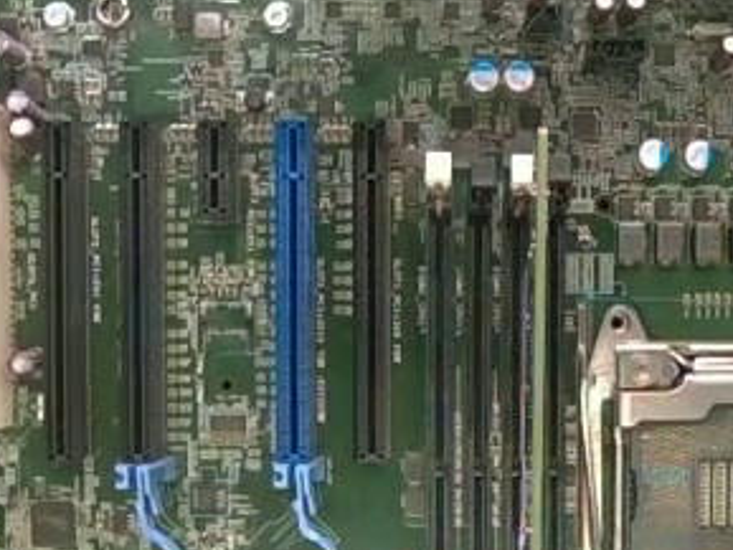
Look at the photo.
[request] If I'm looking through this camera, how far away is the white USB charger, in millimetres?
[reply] White USB charger not found.
[request] Point to the processor socket.
[reply] [719, 482]
